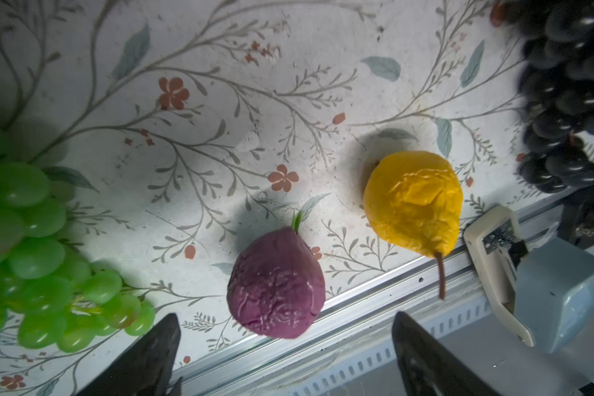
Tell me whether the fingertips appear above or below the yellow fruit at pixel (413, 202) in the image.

Below.

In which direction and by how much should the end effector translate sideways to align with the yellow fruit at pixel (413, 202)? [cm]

Right: 6.9 cm.

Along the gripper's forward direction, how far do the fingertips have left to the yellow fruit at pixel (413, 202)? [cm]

4.1 cm.

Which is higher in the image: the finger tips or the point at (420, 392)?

The finger tips.

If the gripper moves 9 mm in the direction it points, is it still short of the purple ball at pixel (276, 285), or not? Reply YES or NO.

YES.

